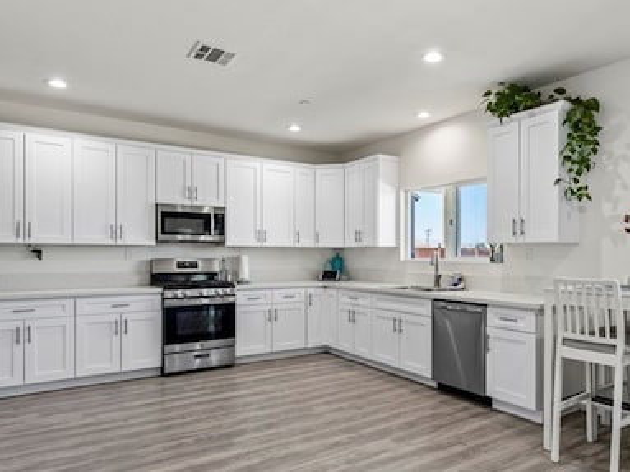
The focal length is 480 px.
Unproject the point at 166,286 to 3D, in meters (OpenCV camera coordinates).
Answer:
(-1.50, 0.54, 5.12)

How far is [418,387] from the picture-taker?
4.40 m

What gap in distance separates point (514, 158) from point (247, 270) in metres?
3.27

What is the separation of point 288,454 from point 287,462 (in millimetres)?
119

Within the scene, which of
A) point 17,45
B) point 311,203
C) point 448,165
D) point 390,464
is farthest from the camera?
point 311,203

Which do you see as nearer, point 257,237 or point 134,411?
point 134,411

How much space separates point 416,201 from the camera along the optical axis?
5699 millimetres

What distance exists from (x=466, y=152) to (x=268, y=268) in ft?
9.38

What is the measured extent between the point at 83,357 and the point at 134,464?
205cm

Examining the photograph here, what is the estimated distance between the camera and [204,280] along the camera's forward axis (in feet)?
18.2

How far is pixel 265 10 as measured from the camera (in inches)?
117

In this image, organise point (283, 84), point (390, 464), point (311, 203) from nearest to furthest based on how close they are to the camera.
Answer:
point (390, 464) → point (283, 84) → point (311, 203)

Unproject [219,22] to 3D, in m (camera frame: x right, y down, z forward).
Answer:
(-0.58, -1.33, 3.15)

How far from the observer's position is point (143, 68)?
395cm

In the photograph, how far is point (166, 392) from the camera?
14.5 feet

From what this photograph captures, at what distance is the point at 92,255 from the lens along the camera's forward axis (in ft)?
17.2

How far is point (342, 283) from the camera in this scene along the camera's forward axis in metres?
5.76

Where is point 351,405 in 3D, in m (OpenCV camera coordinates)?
(0.31, 1.39, 3.89)

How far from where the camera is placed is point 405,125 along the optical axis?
542 cm

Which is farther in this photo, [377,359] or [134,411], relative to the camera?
[377,359]

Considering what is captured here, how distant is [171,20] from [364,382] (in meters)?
3.39

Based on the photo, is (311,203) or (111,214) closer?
(111,214)

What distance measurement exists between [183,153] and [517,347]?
13.0 ft
